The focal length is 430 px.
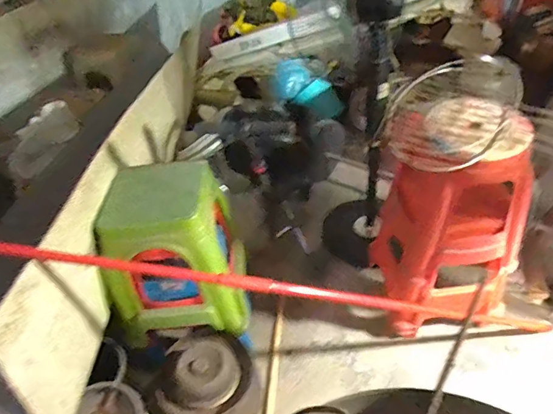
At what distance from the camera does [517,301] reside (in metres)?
1.61

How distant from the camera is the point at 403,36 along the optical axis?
226.4 centimetres

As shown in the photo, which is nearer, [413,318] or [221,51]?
[413,318]

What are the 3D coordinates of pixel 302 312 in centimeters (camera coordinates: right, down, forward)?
(9.5, 38.5, 154.8)

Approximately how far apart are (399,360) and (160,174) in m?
1.04

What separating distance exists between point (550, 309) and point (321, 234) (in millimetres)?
978

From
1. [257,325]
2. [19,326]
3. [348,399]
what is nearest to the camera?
[348,399]

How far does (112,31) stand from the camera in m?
2.46

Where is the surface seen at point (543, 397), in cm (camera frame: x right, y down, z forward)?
(83.0, 59.3, 132.6)

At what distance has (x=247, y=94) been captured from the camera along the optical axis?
2.32 m

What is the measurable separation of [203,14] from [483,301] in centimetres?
229.9

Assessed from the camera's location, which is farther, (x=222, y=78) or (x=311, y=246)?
(x=222, y=78)

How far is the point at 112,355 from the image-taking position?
119.2 centimetres

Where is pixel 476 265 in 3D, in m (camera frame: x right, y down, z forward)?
(0.613, 0.181, 1.307)

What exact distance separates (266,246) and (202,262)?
57.2 cm

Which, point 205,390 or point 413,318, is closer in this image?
point 205,390

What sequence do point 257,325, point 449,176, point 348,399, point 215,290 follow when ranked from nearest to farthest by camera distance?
point 348,399
point 449,176
point 215,290
point 257,325

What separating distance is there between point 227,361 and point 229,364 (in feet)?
0.04

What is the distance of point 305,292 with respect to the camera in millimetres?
1138

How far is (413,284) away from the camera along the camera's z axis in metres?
1.37

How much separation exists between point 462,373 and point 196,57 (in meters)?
2.21

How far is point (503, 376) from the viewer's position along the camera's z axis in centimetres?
138.1

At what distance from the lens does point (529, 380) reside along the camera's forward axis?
137.0 centimetres
